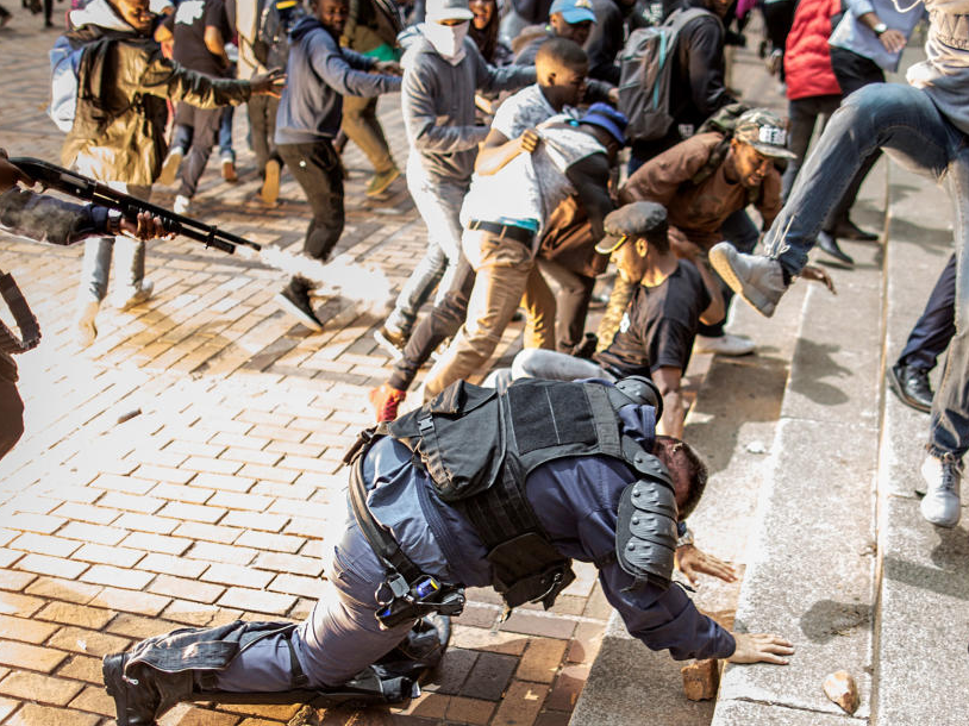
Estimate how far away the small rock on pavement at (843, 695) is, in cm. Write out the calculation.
Endpoints: (823, 681), (858, 708)
Physical size: about 13.7 cm
Apparent size = sqrt((858 - 823)^2 + (708 - 681)^2) = 44 px
Focal length: about 1010 px
Distance = focal length * physical size / apparent size = 1010 * 13.7 / 44 = 314.5 cm
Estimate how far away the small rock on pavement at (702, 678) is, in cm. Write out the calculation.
Endpoints: (700, 660), (700, 702)
Physical size: about 13.7 cm
Apparent size = 702 - 660 = 42 px
Distance = focal length * physical size / apparent size = 1010 * 13.7 / 42 = 329.5 cm
